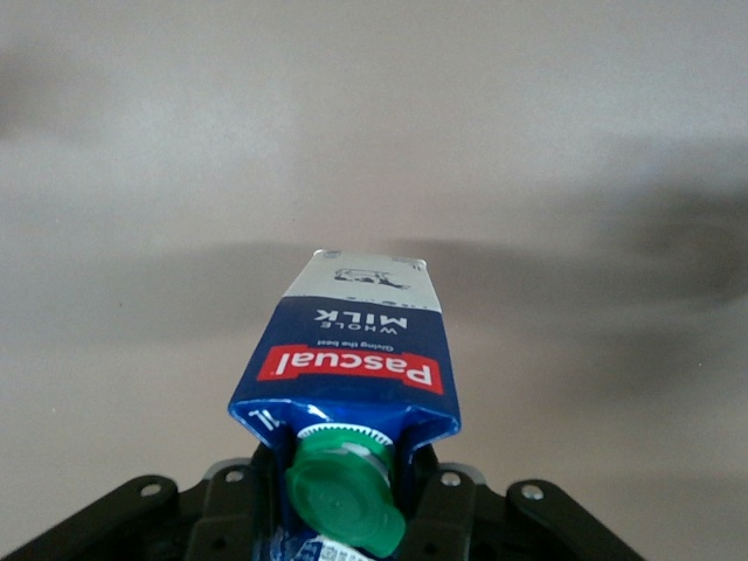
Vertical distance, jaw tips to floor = 0.310 m
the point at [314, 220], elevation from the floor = 0.000 m
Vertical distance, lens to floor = 0.453 m
